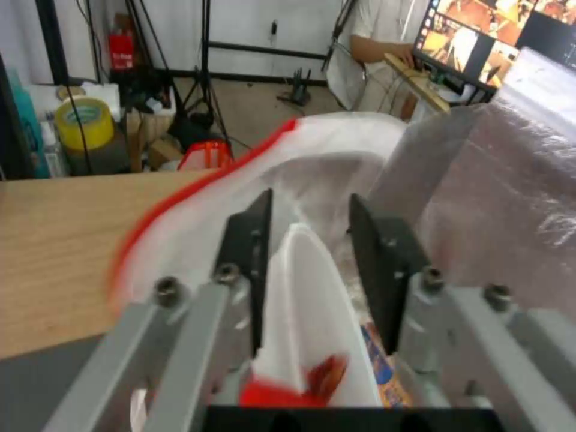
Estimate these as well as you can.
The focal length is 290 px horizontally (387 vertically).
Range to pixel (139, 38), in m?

2.22 metres

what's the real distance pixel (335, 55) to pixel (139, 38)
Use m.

1.50 metres

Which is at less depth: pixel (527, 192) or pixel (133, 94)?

Pixel (527, 192)

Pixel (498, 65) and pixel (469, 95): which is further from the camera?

Pixel (469, 95)

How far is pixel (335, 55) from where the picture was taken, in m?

1.95 metres

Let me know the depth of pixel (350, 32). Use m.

1.83 metres

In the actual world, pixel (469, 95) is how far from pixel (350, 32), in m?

0.87 metres

